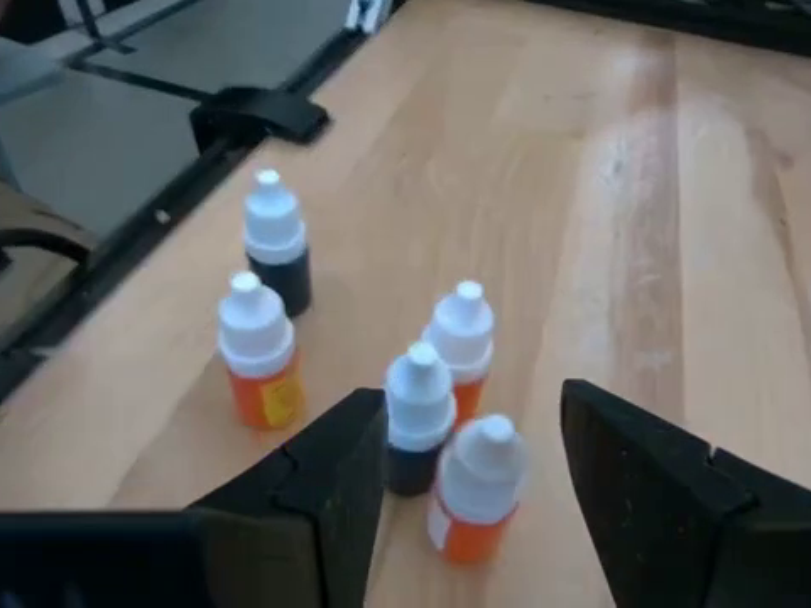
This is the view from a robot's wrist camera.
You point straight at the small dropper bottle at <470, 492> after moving 0.0 inches to the left and 0.7 inches down.
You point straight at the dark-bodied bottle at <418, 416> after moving 0.5 inches to the left and 0.3 inches down.
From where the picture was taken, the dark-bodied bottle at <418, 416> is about 4.7 inches away.
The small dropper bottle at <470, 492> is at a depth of 4.3 inches.
